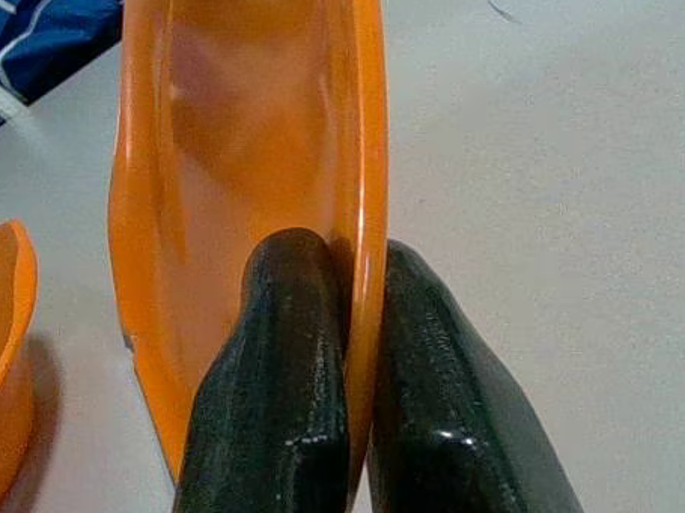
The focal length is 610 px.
> Guess how far the spot at (60,27) is from the lens.
[A] 0.423 meters
[B] 1.116 meters
[C] 0.687 meters
[C]
> What is the Euclidean distance between the spot at (429,428) and the spot at (508,9)?
[A] 0.281 meters
[B] 0.182 meters
[A]
> Is the spot at (425,412) at a shallower depth than the spot at (3,387)?
[A] Yes
[B] No
[A]
> Is the spot at (429,428) or the spot at (536,262) the nearer one?
[A] the spot at (536,262)
[B] the spot at (429,428)
[B]
